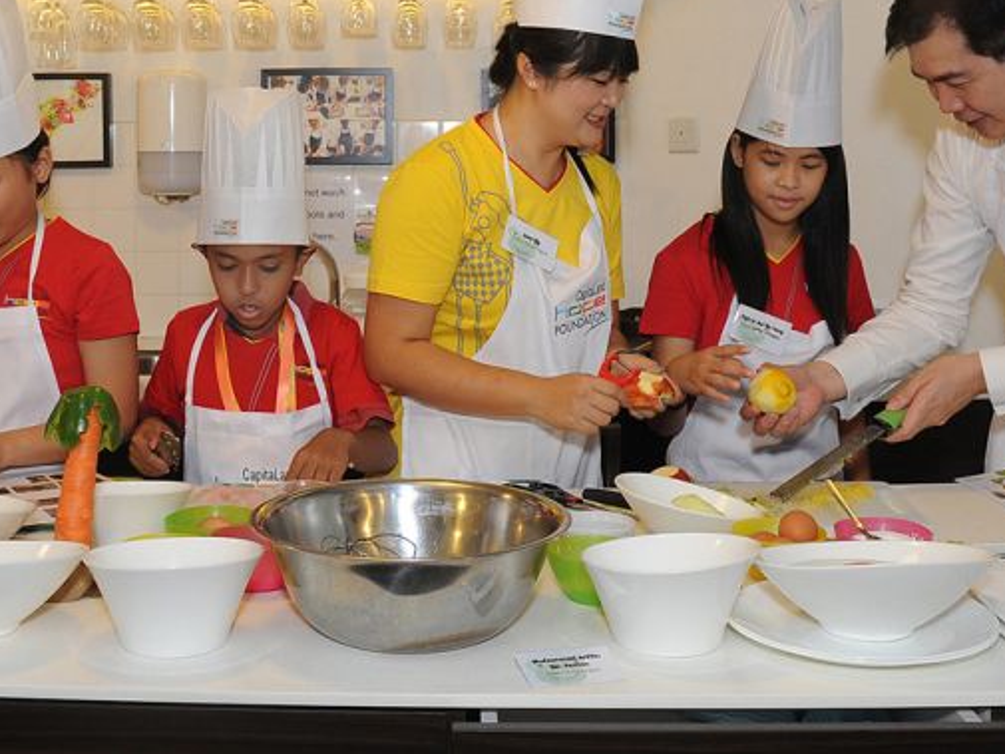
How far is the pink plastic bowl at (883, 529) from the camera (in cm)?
184.0
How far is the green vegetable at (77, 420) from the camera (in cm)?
180.9
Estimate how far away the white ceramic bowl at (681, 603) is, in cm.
152.6
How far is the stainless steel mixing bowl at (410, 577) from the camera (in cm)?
153.9
